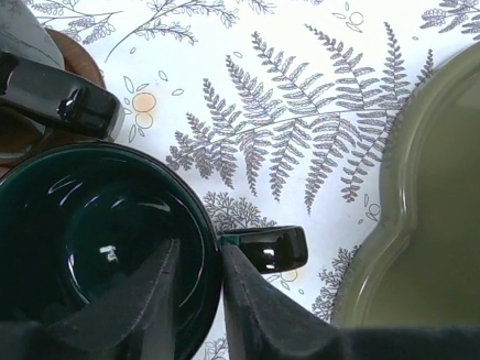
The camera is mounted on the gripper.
Suppose the image were accidentally flipped left-to-right. On which side of centre would the brown coaster at (79,64) then be, left or right?
Right
If the gripper shifted slightly right, as seen from its camera, would its distance to the dark green mug at (73,221) become larger or smaller?
Larger
